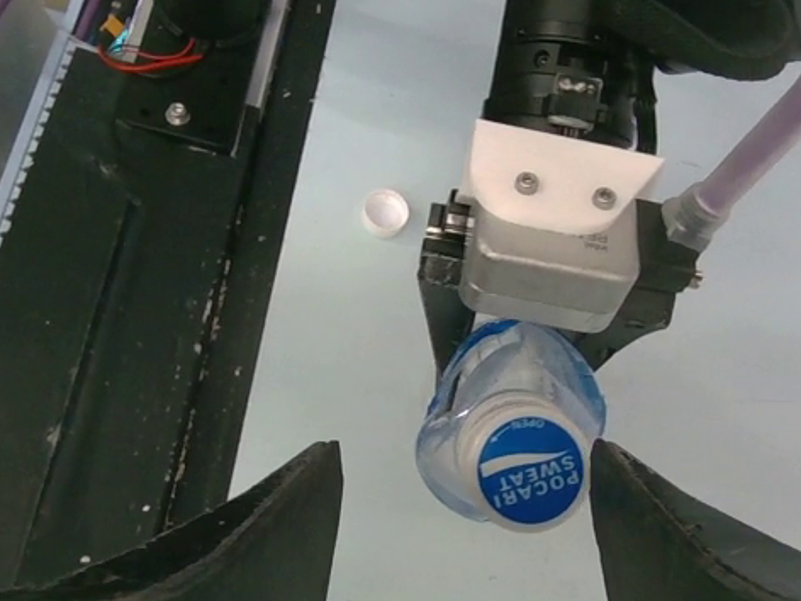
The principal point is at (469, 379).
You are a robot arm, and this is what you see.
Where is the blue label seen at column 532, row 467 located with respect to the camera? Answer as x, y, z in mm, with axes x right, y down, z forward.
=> (14, 20, 147)
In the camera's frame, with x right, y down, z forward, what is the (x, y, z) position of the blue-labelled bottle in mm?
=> (10, 11, 148)
